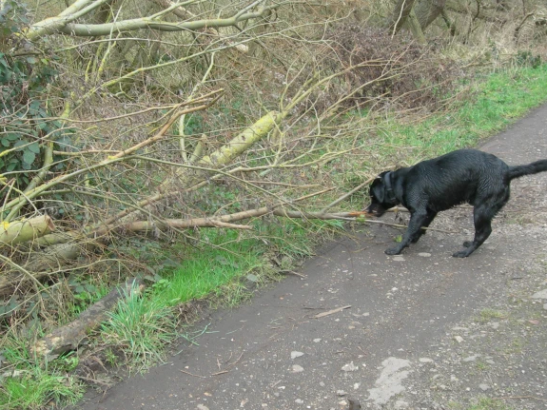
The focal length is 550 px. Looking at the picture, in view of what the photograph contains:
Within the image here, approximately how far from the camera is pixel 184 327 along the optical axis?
14.6 ft

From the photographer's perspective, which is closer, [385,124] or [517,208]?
[517,208]

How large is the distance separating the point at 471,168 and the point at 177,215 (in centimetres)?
283

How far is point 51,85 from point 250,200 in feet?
7.60

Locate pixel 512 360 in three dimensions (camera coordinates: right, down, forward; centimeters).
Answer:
(158, 103, 369)

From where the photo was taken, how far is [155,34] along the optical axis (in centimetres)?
833

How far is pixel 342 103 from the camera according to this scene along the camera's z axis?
8.80 meters

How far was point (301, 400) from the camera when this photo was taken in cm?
352

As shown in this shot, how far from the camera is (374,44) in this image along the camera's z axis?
9.26 metres

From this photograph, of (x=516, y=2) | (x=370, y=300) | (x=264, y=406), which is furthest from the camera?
(x=516, y=2)

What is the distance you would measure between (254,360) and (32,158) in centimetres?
264

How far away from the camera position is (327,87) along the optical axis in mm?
7438

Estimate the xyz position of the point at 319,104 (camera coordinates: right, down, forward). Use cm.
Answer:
(65, -143, 789)

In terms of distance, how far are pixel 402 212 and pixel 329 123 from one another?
186 cm

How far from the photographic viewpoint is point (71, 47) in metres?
5.45

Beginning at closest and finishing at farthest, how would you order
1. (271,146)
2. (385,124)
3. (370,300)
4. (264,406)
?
1. (264,406)
2. (370,300)
3. (271,146)
4. (385,124)

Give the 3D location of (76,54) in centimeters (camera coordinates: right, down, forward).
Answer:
(-250, -191, 697)

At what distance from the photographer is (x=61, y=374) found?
3.80 m

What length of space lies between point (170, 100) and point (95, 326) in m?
3.61

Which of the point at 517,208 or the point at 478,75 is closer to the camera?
the point at 517,208

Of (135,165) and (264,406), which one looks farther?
(135,165)

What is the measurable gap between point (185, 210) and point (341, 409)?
2503mm

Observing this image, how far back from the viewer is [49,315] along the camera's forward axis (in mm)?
4342
